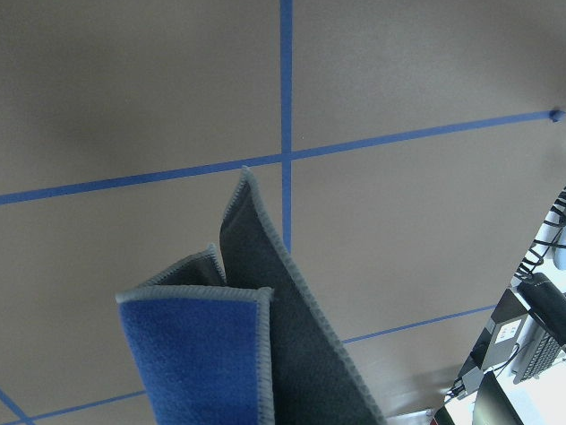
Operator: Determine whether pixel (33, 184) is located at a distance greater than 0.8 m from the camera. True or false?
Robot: False
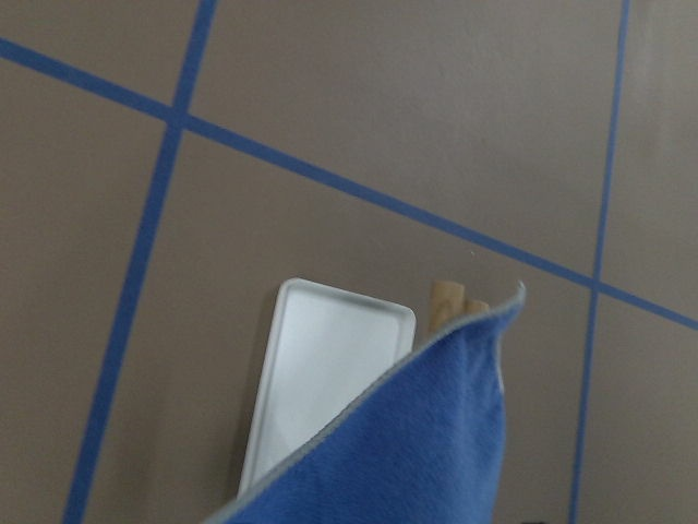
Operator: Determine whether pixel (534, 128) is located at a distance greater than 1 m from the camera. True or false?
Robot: False
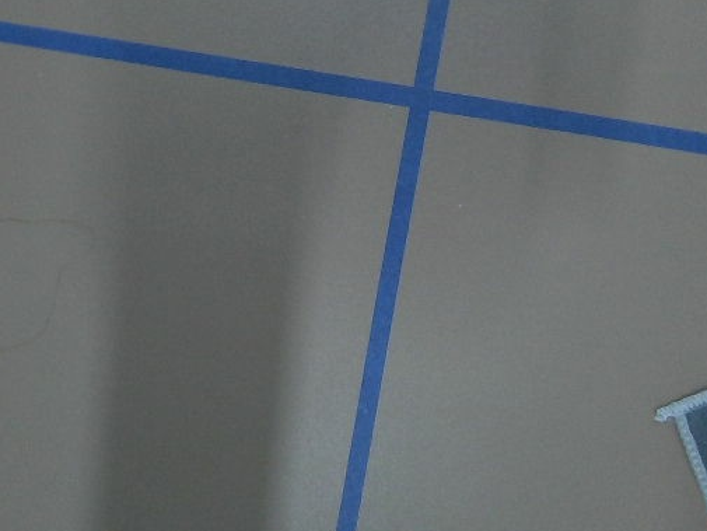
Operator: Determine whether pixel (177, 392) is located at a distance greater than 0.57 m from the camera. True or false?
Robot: False
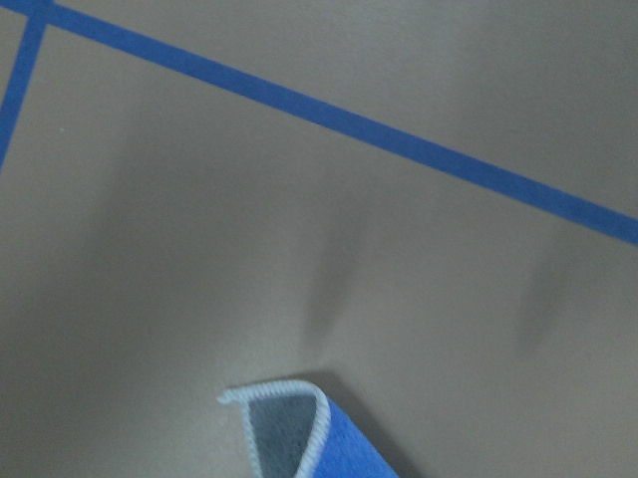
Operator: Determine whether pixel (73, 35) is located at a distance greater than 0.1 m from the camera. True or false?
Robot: True
